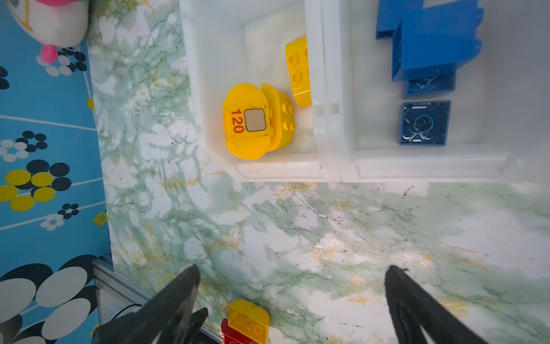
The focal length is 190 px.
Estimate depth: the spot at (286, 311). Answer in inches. ~10.4 inches
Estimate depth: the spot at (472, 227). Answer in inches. ~6.7 inches
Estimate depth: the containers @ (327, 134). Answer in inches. ~5.1 inches
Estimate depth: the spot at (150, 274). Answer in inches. ~15.2 inches
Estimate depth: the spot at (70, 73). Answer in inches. ~15.9 inches
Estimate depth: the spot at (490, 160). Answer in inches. ~4.9 inches
